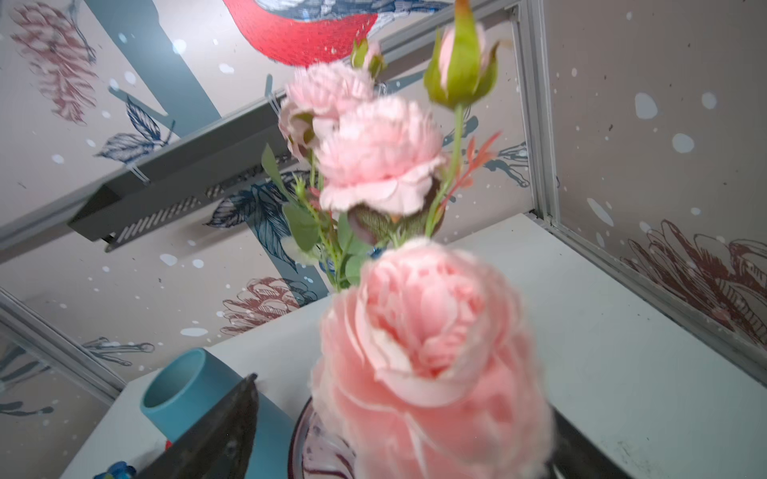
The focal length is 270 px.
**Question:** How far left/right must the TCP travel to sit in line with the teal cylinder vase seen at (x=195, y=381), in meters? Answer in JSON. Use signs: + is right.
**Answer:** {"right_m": -0.193}

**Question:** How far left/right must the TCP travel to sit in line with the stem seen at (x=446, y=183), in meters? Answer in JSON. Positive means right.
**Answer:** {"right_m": 0.032}

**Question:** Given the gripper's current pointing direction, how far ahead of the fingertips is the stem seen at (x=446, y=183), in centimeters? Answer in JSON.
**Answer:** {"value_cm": 6.2}

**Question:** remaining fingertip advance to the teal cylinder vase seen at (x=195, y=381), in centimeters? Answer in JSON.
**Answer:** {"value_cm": 12.7}

